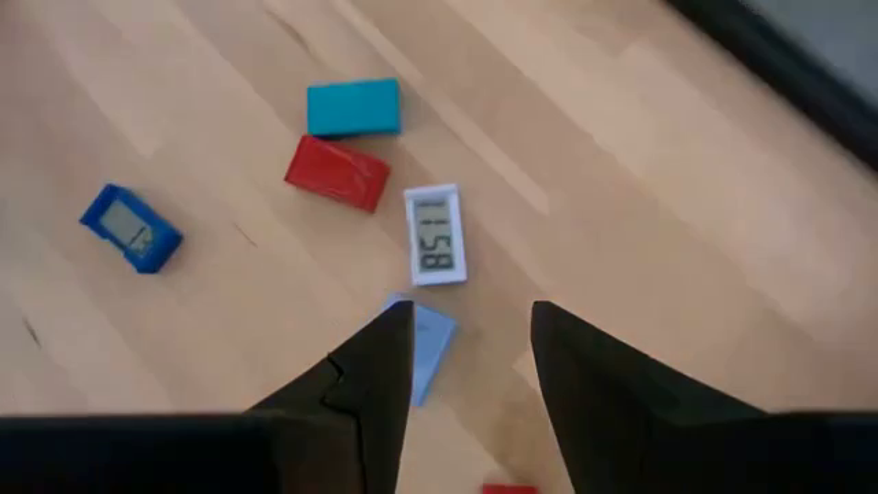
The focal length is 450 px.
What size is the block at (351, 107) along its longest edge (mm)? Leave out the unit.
62
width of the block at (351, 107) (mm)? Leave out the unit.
37
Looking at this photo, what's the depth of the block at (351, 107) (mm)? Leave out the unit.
297
